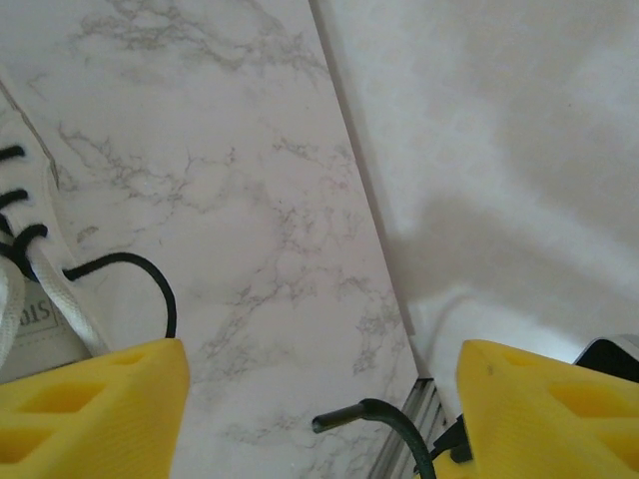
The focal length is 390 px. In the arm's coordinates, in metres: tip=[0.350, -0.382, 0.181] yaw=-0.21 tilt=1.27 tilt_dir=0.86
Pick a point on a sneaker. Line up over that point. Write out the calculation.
Sneaker: at (50, 316)
Where the gripper would land: (15, 390)
Error right in the image: about -0.022 m, after correcting for the viewing angle (in raw pixels, the point is right of the landing spot)
Error up in the image: about 0.020 m
Image right, in the arm's axes = (cos(yaw), sin(yaw)) = (cos(-0.21), sin(-0.21)) = (0.978, -0.208)
Image up, in the arm's axes = (-sin(yaw), cos(yaw)) = (0.208, 0.978)
Move = error right * image right + error up * image up = -0.022 * (0.978, -0.208) + 0.020 * (0.208, 0.978) = (-0.017, 0.024) m
Target = tip + move = (0.350, -0.382) + (-0.017, 0.024) = (0.333, -0.358) m
Length of the move = sqrt((-0.017)^2 + 0.024^2) = 0.029 m
Lined up already (within 0.02 m)? 0.029 >= 0.02, so no
